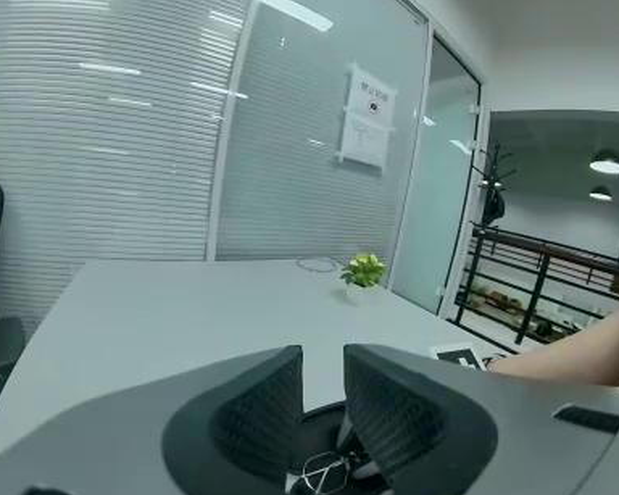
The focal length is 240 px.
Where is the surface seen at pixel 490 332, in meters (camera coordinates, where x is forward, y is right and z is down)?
(1.995, 1.761, 0.869)

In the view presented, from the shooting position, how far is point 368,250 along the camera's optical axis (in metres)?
1.35

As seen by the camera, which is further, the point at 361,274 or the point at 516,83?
the point at 516,83

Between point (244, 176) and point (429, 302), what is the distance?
1.93 meters

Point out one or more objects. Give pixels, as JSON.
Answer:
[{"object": "glasses", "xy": [328, 476]}]

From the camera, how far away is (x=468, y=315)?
7.357 feet

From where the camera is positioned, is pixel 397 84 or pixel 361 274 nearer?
pixel 361 274

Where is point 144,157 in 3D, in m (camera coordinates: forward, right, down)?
(0.705, -0.563, -0.297)

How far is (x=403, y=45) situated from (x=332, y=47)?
1.732 feet

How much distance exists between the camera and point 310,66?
882 millimetres

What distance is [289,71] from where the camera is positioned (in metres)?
0.85

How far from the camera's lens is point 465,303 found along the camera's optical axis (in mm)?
1916

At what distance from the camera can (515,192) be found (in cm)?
282.5

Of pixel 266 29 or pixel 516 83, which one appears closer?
pixel 266 29

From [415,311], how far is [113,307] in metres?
0.82

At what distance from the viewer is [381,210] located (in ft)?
4.31

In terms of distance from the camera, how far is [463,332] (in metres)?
0.61

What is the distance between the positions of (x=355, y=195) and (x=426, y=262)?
100.6 centimetres
